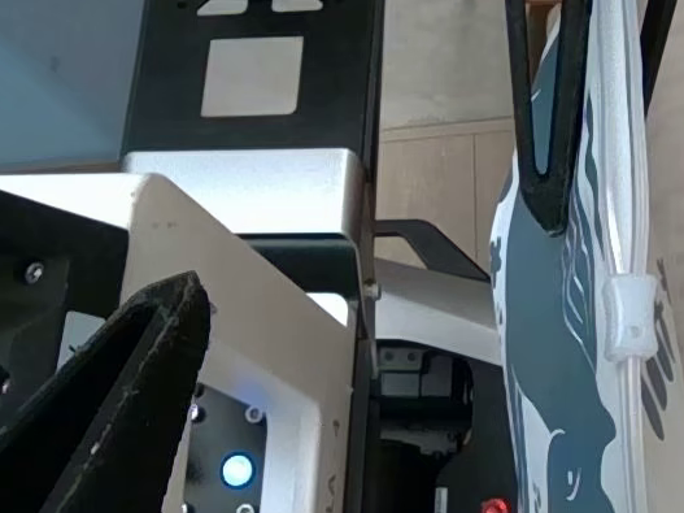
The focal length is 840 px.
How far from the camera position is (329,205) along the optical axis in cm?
49.9

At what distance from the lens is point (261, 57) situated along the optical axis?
0.561 m

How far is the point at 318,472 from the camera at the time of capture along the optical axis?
419 millimetres

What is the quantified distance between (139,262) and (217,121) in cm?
31.9

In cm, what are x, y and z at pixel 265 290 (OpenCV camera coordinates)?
(-3.0, 1.4, 34.5)

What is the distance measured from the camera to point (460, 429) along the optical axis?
0.907 meters

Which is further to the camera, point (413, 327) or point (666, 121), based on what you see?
point (413, 327)

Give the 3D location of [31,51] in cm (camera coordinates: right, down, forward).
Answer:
(-39.5, -26.2, 116.4)

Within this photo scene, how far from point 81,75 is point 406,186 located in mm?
490

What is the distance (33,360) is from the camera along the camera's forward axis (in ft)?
0.702

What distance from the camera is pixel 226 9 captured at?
58.3cm

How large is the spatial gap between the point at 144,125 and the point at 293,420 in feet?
0.785

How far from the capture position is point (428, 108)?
137.0cm

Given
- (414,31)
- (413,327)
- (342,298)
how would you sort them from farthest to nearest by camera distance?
(414,31)
(413,327)
(342,298)

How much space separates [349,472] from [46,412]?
395 millimetres

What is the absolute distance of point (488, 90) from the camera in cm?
134.9

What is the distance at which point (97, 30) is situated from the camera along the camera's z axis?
127.0 cm

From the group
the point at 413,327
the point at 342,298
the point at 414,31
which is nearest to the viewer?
the point at 342,298

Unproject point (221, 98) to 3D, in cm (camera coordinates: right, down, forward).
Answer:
(-7.5, -10.0, 55.7)

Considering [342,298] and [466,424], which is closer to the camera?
[342,298]

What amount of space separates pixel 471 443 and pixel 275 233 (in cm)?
42.4

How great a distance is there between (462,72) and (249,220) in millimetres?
946

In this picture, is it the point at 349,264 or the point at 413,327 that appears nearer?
the point at 349,264
